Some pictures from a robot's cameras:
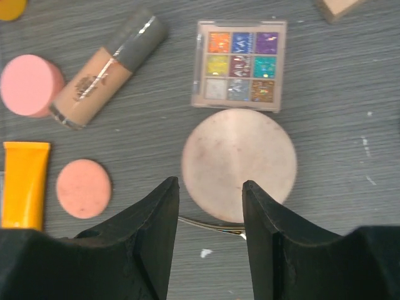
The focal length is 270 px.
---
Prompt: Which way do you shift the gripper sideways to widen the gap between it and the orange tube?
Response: Right

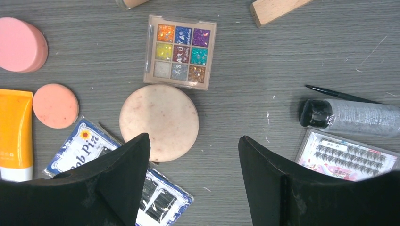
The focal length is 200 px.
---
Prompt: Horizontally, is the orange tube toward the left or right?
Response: Left

